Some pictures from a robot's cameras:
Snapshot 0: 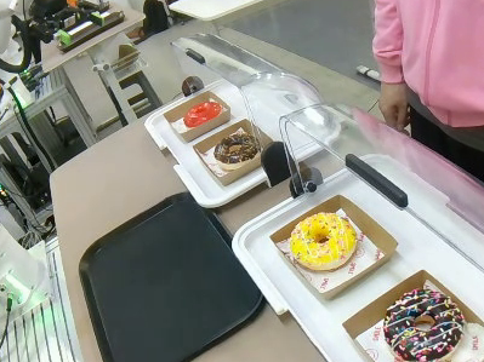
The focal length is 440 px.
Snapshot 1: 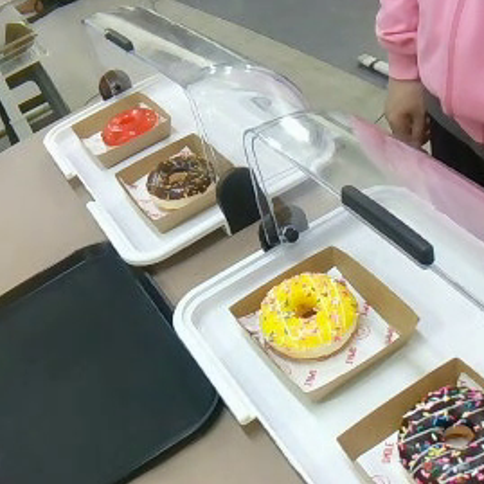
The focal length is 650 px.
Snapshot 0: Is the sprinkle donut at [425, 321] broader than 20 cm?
no
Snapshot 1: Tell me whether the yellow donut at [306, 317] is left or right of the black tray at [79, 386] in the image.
right
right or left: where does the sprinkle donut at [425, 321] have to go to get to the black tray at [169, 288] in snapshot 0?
left
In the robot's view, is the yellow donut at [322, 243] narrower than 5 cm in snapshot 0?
no
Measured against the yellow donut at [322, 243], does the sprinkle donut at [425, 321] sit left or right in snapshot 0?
right
